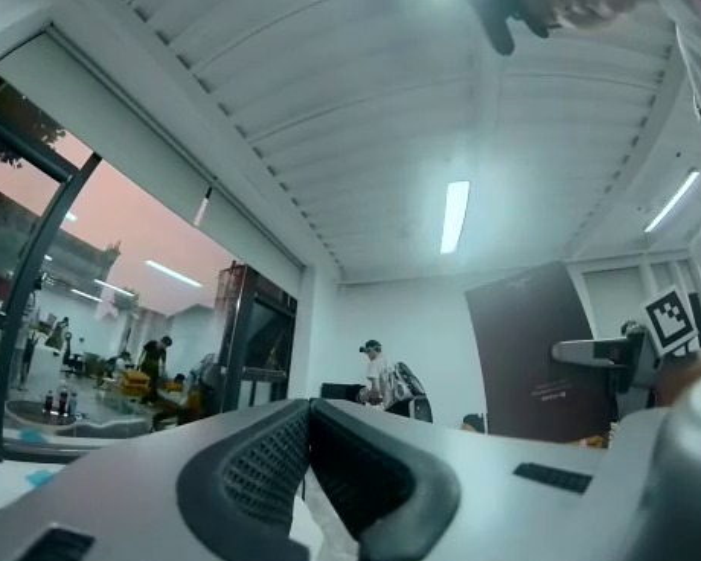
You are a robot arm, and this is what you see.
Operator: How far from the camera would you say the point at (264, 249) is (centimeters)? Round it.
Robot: around 243 centimeters
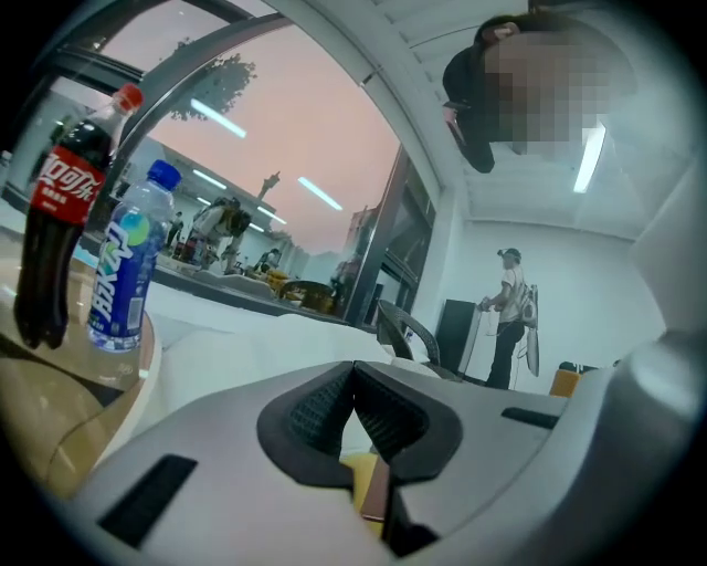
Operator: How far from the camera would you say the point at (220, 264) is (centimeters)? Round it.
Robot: around 72 centimeters
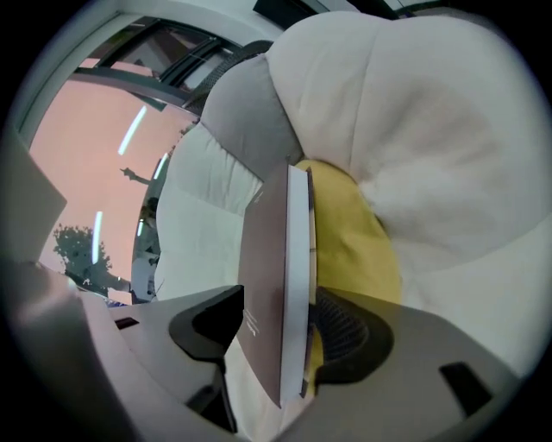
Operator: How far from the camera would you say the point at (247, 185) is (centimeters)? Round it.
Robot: around 33 centimeters
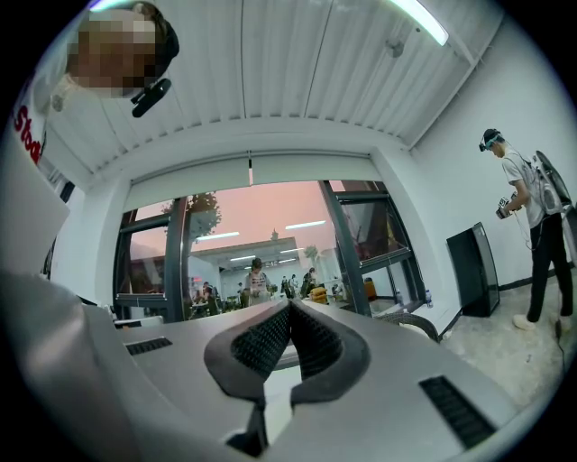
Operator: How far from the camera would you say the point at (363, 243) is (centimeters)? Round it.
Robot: around 144 centimeters
